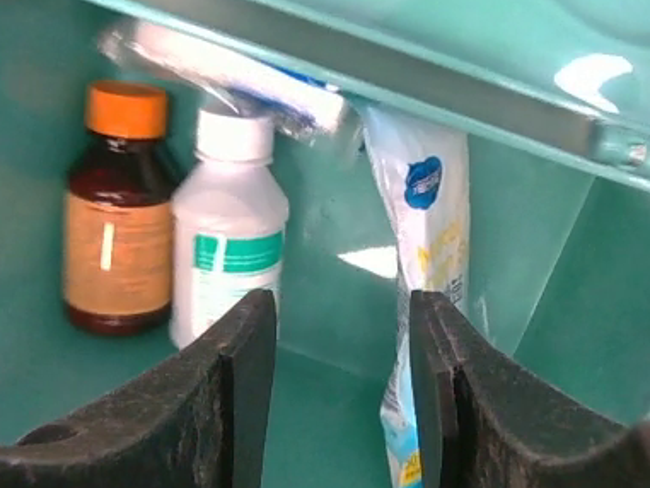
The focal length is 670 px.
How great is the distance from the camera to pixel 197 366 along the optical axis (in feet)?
0.330

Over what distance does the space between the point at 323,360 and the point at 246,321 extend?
0.203 metres

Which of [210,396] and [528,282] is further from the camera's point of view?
[528,282]

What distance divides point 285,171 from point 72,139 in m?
0.086

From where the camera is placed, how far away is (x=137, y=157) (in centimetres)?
26.6

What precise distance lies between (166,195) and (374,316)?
10.6 cm

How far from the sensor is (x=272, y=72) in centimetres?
24.4

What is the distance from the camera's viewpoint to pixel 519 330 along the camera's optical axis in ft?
0.975

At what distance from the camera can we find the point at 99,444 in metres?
0.072

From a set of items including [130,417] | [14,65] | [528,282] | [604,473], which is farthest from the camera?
[528,282]

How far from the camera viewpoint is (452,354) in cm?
10.2

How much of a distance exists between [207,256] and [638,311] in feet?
0.508

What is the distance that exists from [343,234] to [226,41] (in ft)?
0.501

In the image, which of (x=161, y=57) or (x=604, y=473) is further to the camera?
(x=161, y=57)

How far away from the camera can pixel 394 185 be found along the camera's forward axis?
0.701 ft

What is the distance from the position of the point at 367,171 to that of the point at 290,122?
47mm

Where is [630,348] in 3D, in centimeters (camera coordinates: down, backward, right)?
(3.0, -18.9, 8.9)

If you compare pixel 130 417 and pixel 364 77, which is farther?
pixel 364 77

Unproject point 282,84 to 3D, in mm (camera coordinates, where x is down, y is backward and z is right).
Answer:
(-58, -246, -15)

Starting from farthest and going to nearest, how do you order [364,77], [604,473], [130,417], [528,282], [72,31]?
[528,282] > [72,31] > [364,77] > [130,417] > [604,473]

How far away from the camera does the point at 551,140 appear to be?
0.150 metres

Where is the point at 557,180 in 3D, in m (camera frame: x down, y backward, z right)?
(-0.026, -0.270, 0.096)

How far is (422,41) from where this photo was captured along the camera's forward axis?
163mm
